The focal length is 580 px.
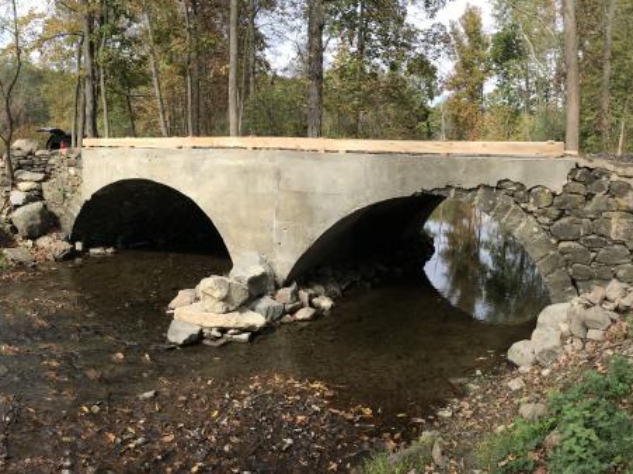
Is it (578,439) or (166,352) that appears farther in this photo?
(166,352)

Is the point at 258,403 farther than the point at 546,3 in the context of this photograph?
No

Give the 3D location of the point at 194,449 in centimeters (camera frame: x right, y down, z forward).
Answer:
(-120, 209, 572)

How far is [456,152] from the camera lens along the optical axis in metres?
8.77

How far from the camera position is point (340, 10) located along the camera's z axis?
1763 cm

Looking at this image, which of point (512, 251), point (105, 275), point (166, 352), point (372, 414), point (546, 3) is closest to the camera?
point (372, 414)

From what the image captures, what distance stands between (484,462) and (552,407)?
72 cm

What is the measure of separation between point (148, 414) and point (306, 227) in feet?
14.7

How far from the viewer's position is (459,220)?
23371 millimetres

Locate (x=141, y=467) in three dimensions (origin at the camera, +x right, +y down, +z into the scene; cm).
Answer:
(-164, 215, 540)

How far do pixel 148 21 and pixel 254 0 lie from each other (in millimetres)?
4988

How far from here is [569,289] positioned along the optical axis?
844cm

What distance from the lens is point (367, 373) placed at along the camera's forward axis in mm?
7803

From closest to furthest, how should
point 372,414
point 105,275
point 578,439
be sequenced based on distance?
point 578,439 < point 372,414 < point 105,275

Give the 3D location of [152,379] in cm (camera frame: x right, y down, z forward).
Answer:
(-210, 182, 737)

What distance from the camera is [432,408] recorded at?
22.5ft

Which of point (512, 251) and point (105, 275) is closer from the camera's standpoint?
point (105, 275)

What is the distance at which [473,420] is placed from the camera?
5.92 metres

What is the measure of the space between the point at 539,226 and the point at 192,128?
12818 mm

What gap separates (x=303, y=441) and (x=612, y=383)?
286cm

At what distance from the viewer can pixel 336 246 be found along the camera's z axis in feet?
38.6

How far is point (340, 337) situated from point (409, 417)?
267 cm

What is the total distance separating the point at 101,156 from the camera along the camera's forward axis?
40.7 feet
